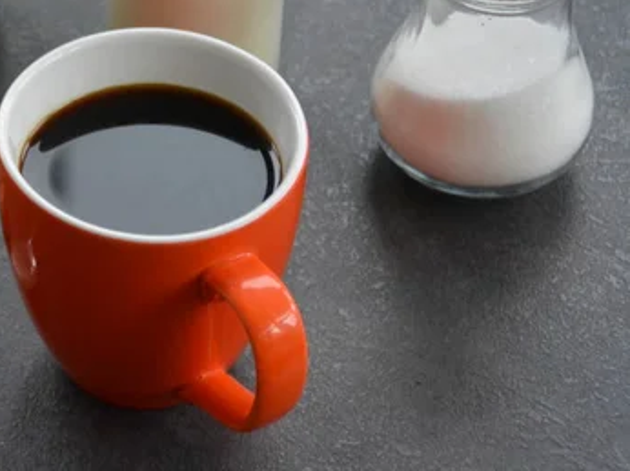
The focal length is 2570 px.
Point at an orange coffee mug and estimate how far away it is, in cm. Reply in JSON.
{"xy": [161, 280], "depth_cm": 74.6}
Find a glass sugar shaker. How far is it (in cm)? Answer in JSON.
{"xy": [492, 37], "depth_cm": 84.3}
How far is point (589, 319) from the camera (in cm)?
83.1
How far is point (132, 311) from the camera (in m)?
0.76
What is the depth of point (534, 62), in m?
0.84
